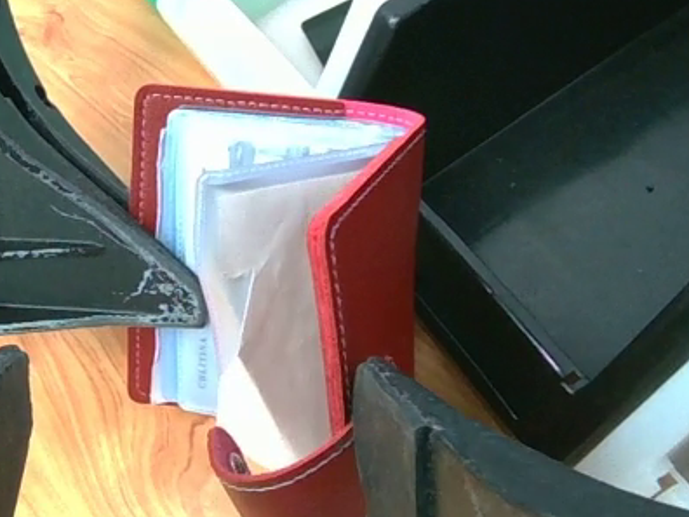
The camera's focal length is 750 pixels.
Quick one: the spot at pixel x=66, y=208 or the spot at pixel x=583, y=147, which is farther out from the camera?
the spot at pixel x=583, y=147
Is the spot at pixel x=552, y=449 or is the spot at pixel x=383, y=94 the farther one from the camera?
the spot at pixel x=383, y=94
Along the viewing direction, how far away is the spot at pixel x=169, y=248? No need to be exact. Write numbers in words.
eight inches
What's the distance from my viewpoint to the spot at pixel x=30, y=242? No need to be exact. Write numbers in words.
eight inches
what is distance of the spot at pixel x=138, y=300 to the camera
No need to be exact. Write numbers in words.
eight inches
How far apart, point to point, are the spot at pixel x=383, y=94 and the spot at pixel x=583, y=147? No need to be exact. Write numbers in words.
three inches
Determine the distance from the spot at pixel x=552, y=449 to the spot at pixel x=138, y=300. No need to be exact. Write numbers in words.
five inches
